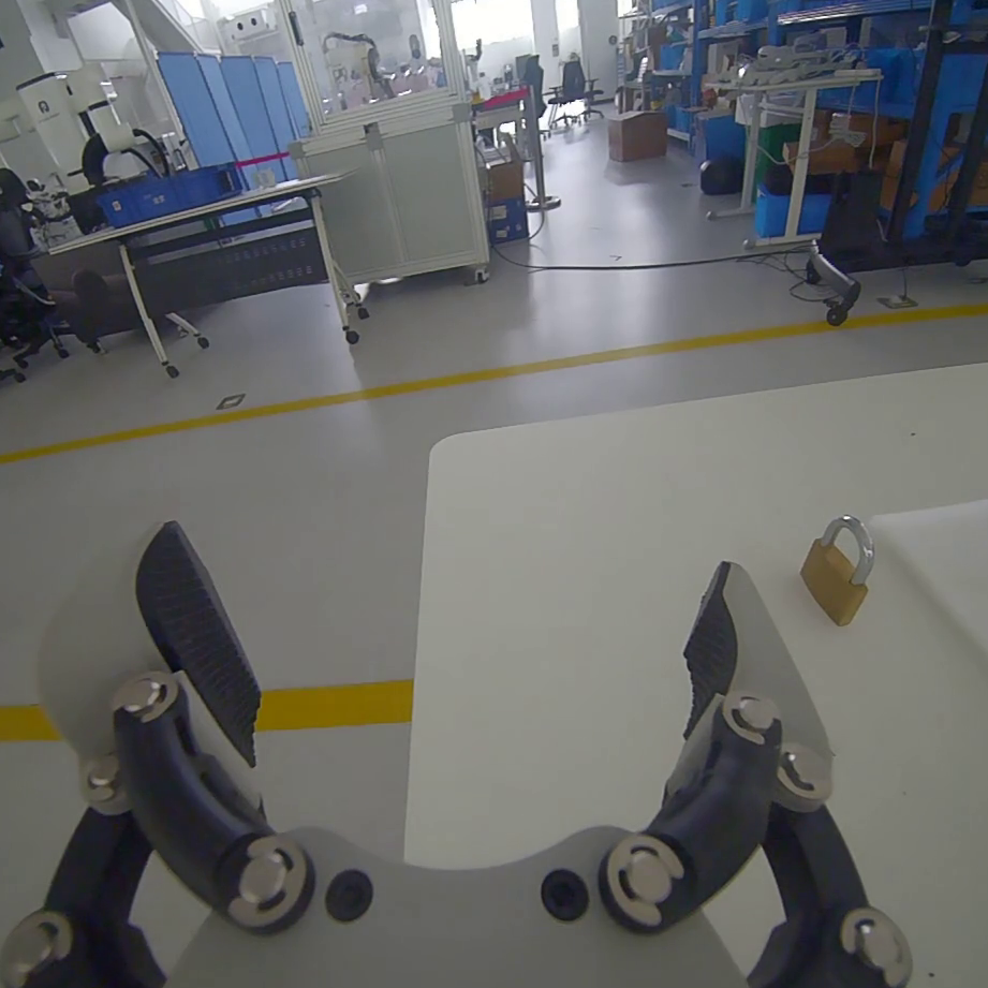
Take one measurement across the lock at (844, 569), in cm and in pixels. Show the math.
True span ≈ 3.8 cm
Edges: (808, 551), (866, 580)
Apparent span = √((866 - 808)² + (580 - 551)²) = 65 px
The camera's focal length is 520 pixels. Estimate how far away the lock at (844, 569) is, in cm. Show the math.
Depth = focal length · true span / apparent span = 520 · 3.8 / 65 = 30.4 cm
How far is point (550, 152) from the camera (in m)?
4.840
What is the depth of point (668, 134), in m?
4.328
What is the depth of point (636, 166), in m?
4.168
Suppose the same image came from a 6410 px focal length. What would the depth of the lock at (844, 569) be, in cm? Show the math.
Depth = focal length · true span / apparent span = 6410 · 3.8 / 65 = 374.7 cm
